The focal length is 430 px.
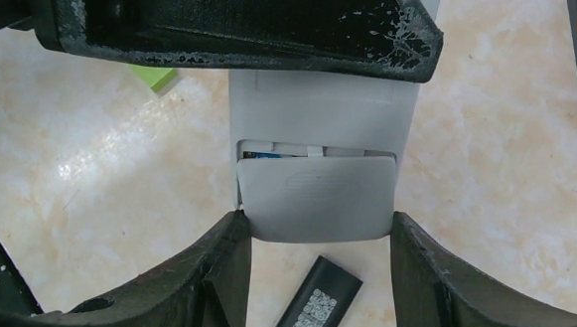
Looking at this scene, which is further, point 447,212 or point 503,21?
point 503,21

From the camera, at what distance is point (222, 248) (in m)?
0.108

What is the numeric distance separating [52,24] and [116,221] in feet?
0.937

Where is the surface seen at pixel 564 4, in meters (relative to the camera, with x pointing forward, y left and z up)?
(0.367, -0.253, 0.146)

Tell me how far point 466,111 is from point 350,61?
288mm

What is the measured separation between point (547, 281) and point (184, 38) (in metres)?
0.351

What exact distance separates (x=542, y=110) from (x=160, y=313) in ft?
1.238

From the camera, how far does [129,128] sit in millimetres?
360

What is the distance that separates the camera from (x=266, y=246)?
1.118 feet

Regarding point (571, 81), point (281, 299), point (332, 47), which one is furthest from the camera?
point (571, 81)

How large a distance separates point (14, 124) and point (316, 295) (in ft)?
0.901

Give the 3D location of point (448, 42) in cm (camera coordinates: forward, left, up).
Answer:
(36.4, -14.1, 10.6)

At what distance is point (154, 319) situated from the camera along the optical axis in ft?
0.214

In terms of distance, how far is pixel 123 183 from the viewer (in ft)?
1.156

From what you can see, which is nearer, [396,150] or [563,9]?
[396,150]

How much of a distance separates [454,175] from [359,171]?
0.239m

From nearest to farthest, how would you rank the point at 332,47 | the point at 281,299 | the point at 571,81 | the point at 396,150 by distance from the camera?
the point at 332,47 → the point at 396,150 → the point at 281,299 → the point at 571,81

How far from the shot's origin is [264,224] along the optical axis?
148mm

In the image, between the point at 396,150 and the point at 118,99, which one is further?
the point at 118,99

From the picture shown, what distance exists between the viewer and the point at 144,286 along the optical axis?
87mm

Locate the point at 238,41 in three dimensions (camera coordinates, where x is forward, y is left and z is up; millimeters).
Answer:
(98, 11, 27)

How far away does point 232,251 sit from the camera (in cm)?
10.9

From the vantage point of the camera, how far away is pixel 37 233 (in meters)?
0.348
